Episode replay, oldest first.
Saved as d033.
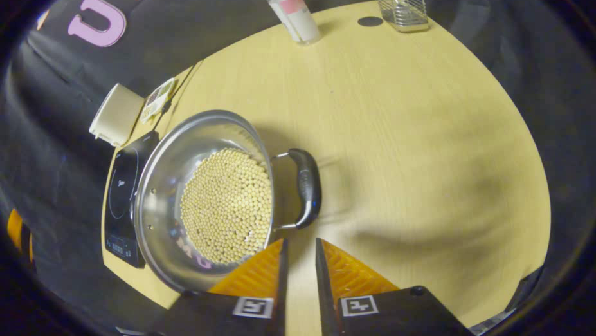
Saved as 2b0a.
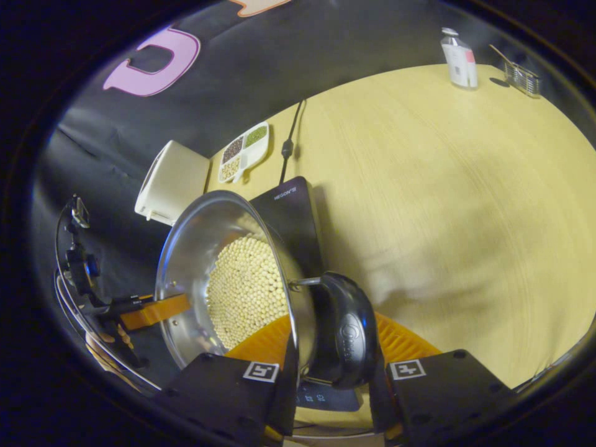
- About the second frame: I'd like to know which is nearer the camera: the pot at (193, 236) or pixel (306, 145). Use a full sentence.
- Of pixel (306, 145) and the pot at (193, 236), the one nearer the lens is the pot at (193, 236).
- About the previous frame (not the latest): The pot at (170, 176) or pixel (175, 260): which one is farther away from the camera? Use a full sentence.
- Of the pair the pot at (170, 176) and pixel (175, 260), the one farther out is the pot at (170, 176).
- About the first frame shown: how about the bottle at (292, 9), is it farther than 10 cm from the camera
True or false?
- true
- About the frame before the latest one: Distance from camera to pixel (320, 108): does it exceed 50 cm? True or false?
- false
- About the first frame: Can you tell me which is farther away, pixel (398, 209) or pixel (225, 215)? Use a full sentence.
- Between pixel (398, 209) and pixel (225, 215), the greater distance from the camera belongs to pixel (225, 215).
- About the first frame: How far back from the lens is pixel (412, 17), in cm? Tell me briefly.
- Measured from the camera, pixel (412, 17) is 23.1 cm away.
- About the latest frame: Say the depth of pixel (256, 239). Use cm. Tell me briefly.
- The distance between the lens and pixel (256, 239) is 25.1 cm.
